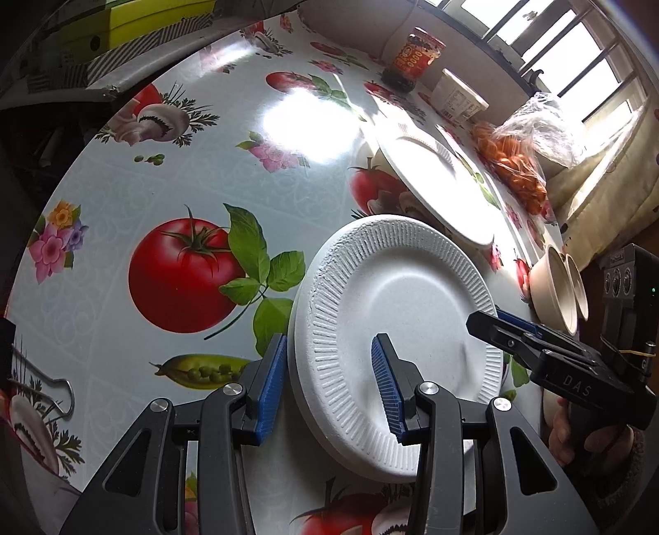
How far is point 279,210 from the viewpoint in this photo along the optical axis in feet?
0.53

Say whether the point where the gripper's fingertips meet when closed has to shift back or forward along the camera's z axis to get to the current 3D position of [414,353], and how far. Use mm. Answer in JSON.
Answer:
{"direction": "forward", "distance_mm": 20}

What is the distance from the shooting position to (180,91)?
0.537 feet

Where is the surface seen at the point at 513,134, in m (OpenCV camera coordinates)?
(0.370, -0.283, 0.341)

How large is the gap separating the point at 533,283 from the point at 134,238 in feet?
1.33

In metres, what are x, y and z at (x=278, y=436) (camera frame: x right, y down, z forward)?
(-0.025, 0.082, 0.110)

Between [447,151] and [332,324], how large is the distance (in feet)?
0.97

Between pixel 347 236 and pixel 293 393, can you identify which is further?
pixel 347 236

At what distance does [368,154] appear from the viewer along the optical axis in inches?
8.78

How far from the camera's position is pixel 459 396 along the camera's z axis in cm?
14.7

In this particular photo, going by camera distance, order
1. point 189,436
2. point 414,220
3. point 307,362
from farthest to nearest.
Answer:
point 414,220 > point 307,362 > point 189,436

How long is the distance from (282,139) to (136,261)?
147 millimetres

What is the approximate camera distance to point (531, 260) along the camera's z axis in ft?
1.03

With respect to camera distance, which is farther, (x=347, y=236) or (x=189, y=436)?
(x=347, y=236)

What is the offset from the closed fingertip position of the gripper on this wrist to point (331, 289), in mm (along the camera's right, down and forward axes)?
(2, -28, 1)

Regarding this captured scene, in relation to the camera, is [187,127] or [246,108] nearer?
[187,127]

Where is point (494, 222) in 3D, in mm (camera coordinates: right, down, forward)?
(230, -75, 289)

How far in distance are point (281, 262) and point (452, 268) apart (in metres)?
0.13

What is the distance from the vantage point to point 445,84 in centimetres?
34.8

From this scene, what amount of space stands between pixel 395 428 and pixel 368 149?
0.24 metres

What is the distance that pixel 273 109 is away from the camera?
0.658 ft

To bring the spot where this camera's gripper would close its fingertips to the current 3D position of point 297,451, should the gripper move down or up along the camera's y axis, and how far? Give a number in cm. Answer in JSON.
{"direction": "down", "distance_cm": 5.7}

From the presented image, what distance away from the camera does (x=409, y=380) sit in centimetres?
8.4

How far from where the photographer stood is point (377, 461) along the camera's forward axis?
0.10 meters

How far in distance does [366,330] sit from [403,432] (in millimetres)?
80

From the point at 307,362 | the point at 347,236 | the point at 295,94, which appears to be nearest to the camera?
the point at 307,362

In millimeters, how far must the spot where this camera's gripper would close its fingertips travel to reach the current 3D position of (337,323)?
12
